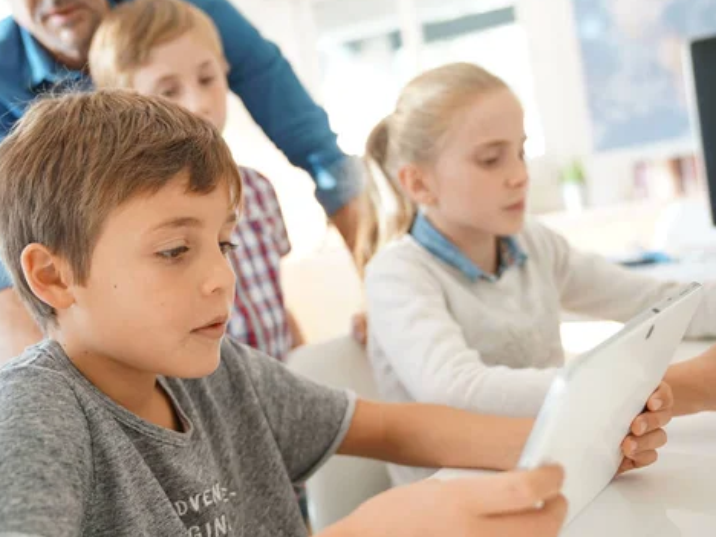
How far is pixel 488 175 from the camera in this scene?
4.35 ft

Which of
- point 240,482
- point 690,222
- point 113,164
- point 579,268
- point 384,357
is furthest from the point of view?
point 690,222

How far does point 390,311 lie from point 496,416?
0.92 ft

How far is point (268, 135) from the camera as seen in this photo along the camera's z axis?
6.23 ft

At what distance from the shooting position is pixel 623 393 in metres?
0.68

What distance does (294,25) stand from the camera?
18.2 feet

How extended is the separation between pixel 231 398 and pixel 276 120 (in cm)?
101

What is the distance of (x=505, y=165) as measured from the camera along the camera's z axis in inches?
52.5

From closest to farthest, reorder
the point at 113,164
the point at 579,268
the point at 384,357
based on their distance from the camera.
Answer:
the point at 113,164, the point at 384,357, the point at 579,268

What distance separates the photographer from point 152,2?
56.7 inches

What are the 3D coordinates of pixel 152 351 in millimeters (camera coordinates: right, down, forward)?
(-177, 71, 739)

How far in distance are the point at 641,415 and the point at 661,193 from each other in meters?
4.46

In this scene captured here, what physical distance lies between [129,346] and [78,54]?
3.13 ft

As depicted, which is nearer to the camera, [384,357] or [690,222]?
[384,357]

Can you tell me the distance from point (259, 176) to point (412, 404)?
0.74 metres

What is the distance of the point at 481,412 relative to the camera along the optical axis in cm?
103

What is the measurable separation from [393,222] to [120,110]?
77 cm

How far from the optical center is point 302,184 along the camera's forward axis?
5.01 meters

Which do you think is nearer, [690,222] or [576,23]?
[690,222]

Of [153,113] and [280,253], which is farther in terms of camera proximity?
[280,253]

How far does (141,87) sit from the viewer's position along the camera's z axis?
136 cm

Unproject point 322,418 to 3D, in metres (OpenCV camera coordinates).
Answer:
(-0.04, 0.17, 0.99)

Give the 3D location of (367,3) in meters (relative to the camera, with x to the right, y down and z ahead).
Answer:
(0.06, -1.71, 5.58)
